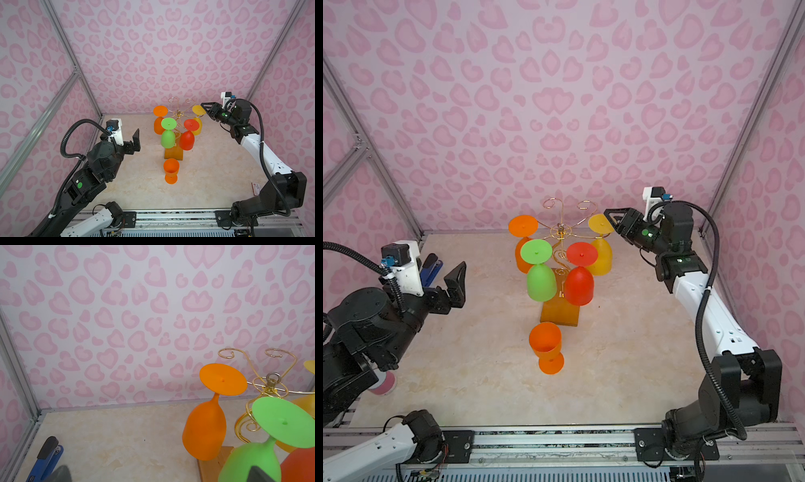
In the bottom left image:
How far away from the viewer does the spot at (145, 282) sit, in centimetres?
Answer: roughly 56.1 centimetres
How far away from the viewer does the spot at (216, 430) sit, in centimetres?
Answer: roughly 32.9 centimetres
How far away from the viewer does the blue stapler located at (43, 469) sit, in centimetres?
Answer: roughly 47.2 centimetres
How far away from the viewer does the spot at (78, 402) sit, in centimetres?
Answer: roughly 72.4 centimetres
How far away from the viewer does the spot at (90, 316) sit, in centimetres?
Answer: roughly 58.1 centimetres
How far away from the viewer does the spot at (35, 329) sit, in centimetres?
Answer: roughly 57.4 centimetres
